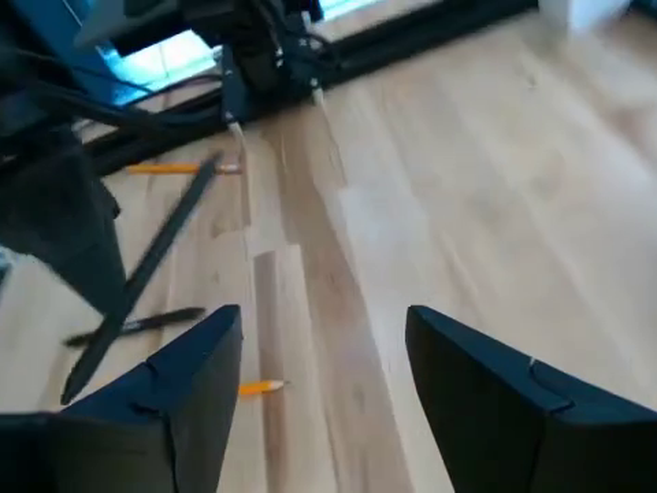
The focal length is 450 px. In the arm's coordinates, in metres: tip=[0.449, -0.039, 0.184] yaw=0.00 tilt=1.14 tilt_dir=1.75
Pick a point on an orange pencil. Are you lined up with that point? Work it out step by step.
Orange pencil: pixel (259, 388)
Going straight down, the gripper lands: below the image
Error right in the image ≈ -0.102 m
Error up in the image ≈ 0.080 m
Image right, in the arm's axes = (cos(yaw), sin(yaw)) = (cos(0.00), sin(0.00)) = (1.000, 0.000)
Image up, in the arm's axes = (-sin(yaw), cos(yaw)) = (0.000, 1.000)
Move = error right · image right + error up · image up = -0.102 · (1.000, 0.000) + 0.080 · (0.000, 1.000) = (-0.102, 0.080) m
Target = tip + move = (0.449, -0.039) + (-0.102, 0.080) = (0.347, 0.041) m
Length of the move = √((-0.102)² + 0.080²) = 0.130 m
Lined up (within 0.02 m)? 0.130 ≥ 0.02, so no
